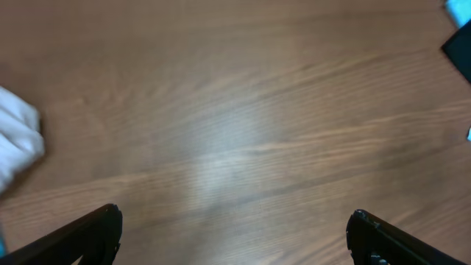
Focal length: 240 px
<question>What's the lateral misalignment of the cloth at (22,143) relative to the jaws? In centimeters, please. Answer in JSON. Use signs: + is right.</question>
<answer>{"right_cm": -23.5}</answer>
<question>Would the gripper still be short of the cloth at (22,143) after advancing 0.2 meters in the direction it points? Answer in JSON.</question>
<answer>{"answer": false}</answer>
